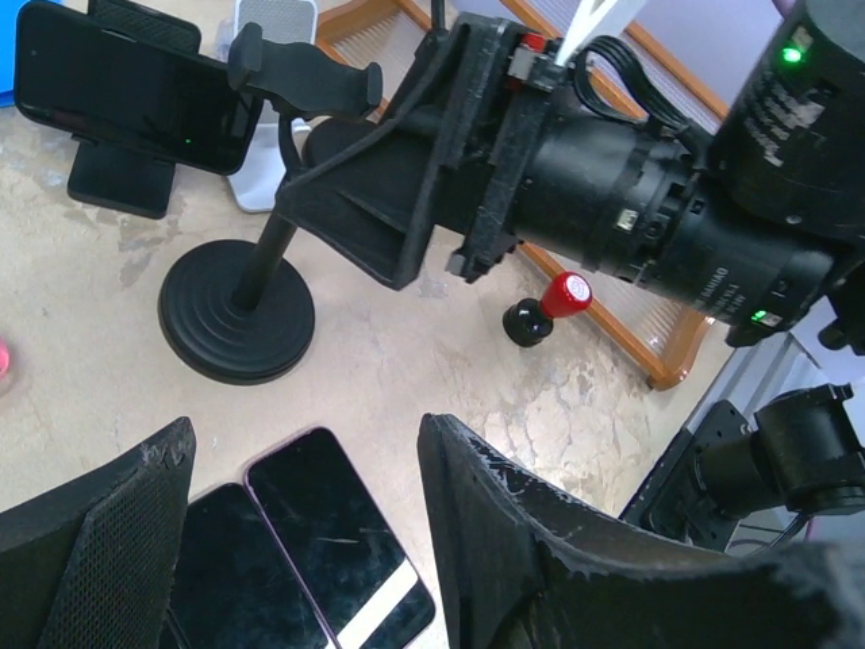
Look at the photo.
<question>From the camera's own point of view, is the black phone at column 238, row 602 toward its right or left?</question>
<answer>Left</answer>
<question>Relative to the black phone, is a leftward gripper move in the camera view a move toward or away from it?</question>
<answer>Toward</answer>
